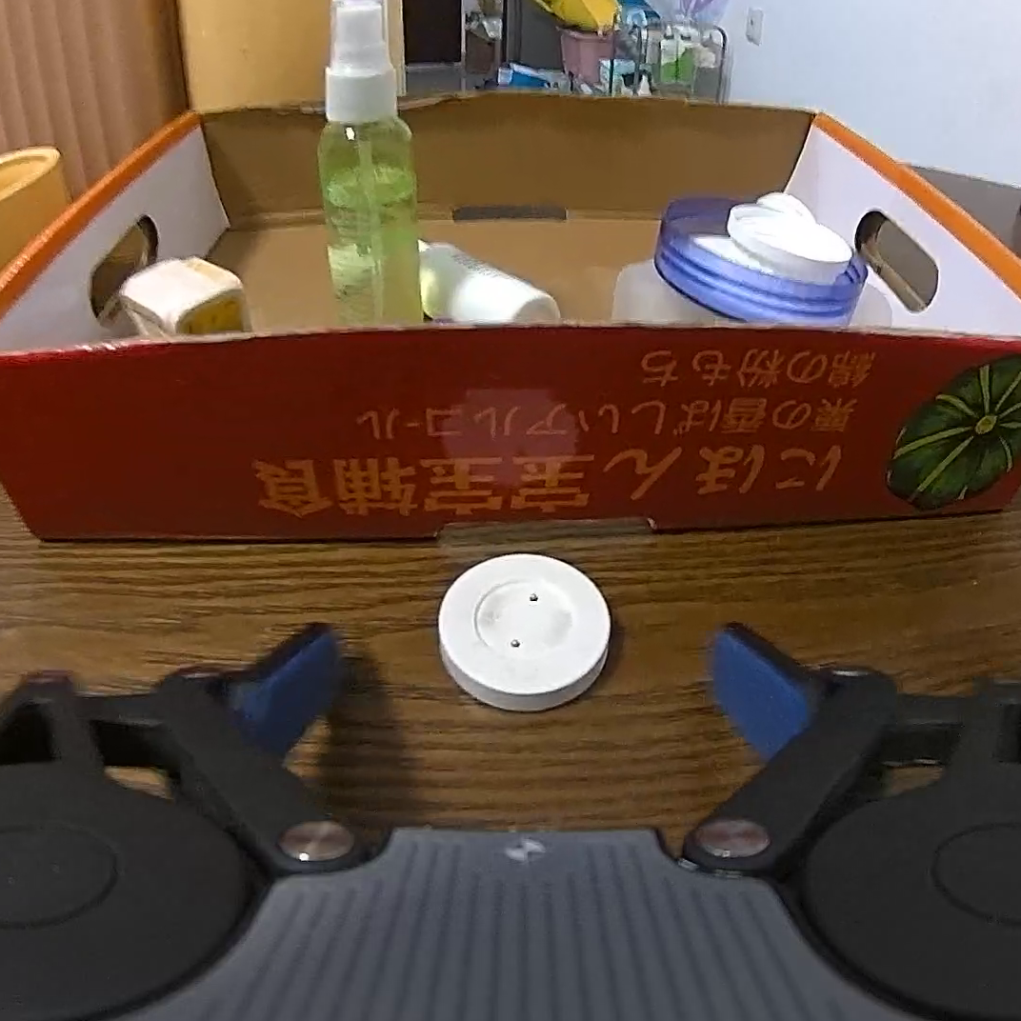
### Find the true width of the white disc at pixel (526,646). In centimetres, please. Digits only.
4.1

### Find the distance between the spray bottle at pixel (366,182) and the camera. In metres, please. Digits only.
0.210

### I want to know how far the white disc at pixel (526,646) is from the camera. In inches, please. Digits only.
6.3

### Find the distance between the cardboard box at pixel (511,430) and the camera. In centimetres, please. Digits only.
16.5

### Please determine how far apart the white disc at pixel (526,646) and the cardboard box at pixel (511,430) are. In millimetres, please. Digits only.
50

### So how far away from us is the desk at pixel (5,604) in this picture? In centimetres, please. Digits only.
16.8

